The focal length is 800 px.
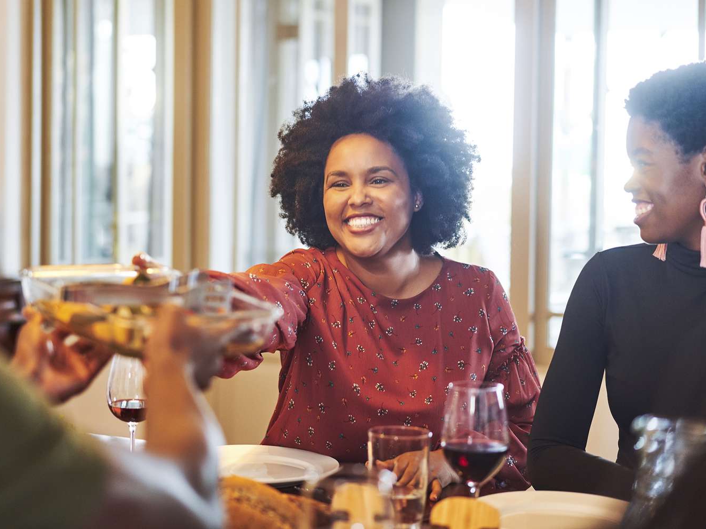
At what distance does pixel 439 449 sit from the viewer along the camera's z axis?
61.2 inches

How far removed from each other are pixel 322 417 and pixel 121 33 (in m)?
2.66

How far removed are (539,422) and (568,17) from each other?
1973mm

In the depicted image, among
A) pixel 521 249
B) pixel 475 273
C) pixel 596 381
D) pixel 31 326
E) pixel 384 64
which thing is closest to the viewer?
pixel 31 326

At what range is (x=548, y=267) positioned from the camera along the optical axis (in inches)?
120

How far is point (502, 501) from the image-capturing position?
109cm

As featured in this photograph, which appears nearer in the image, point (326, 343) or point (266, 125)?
point (326, 343)

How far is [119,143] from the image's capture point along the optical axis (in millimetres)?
3827

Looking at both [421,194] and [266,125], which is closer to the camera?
[421,194]

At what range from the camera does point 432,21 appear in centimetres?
357

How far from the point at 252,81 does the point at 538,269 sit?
5.25 ft

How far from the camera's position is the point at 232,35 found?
3.61 meters

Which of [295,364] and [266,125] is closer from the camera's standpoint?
[295,364]

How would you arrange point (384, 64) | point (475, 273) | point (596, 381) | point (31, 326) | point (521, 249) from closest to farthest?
point (31, 326) < point (596, 381) < point (475, 273) < point (521, 249) < point (384, 64)

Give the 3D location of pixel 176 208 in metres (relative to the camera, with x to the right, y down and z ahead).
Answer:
(-0.78, -0.25, 3.52)

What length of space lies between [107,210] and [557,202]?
215cm

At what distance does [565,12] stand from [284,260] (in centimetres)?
173

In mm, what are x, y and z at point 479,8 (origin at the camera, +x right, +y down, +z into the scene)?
(536, -1089, 3378)

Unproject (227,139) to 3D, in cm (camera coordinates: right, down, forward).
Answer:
(-57, -57, 362)

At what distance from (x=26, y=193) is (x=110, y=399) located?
104 inches

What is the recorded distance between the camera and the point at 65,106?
12.7ft

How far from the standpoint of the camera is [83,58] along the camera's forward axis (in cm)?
383

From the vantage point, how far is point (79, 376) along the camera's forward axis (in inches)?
36.6
